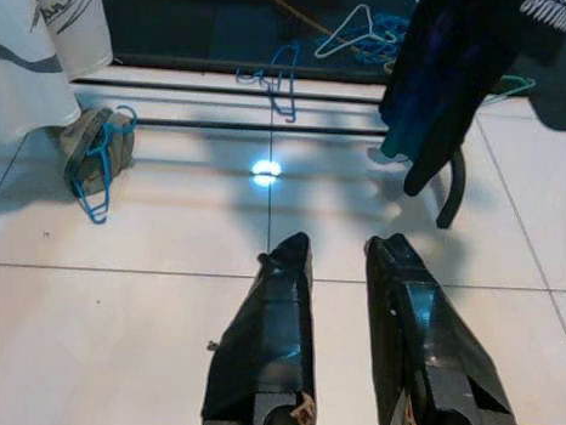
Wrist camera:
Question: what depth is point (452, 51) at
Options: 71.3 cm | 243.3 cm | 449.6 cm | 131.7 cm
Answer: 71.3 cm

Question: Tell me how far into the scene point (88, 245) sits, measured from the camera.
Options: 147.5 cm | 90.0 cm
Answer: 90.0 cm

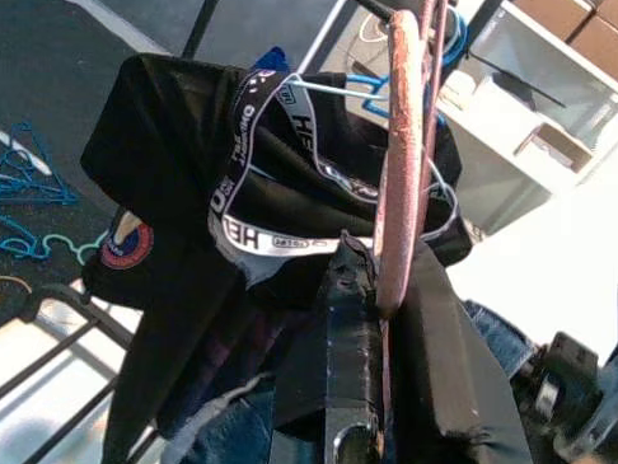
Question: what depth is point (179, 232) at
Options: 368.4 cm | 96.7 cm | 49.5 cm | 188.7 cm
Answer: 49.5 cm

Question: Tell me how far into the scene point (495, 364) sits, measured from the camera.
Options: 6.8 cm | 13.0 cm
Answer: 6.8 cm

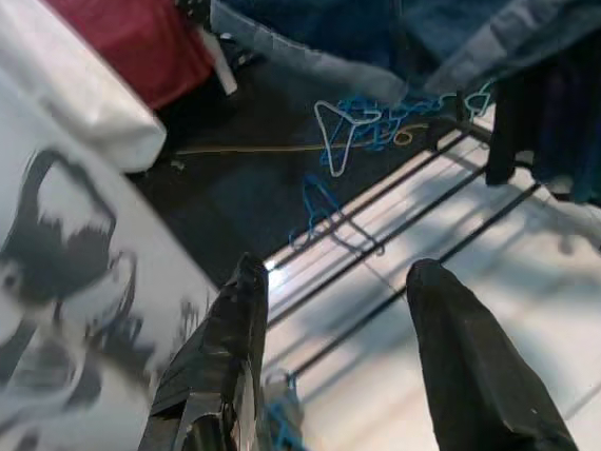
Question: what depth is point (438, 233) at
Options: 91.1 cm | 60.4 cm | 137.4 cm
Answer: 91.1 cm

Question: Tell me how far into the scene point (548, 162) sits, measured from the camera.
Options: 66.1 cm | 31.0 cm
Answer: 66.1 cm

